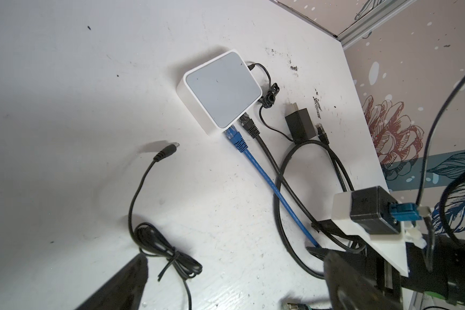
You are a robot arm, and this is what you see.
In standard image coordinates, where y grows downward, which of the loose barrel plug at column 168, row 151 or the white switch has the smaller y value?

The white switch.

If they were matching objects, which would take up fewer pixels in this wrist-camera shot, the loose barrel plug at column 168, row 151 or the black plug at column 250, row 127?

The black plug.

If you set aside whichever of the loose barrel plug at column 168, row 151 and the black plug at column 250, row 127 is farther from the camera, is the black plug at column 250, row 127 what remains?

No.

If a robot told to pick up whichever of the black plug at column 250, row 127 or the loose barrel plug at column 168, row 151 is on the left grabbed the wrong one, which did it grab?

The black plug.

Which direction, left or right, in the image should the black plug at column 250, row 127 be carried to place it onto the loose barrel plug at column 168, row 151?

Left.

